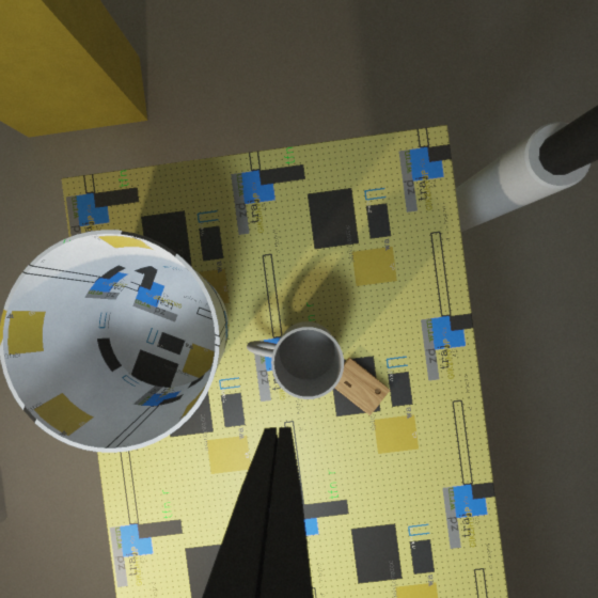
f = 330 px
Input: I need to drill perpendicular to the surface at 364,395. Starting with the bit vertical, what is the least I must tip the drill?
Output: About 0 degrees
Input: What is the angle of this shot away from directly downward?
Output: About 1 degree
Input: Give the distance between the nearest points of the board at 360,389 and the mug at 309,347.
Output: About 9 mm
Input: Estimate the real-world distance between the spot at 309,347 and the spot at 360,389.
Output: About 91 mm
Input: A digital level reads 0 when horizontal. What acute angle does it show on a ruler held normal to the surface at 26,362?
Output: About 10 degrees
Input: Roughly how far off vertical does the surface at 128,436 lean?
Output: About 9 degrees
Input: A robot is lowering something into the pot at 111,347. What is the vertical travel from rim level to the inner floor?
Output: About 138 mm
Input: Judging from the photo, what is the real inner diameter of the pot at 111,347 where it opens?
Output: About 214 mm
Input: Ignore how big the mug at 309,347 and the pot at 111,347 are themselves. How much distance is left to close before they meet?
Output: About 27 mm
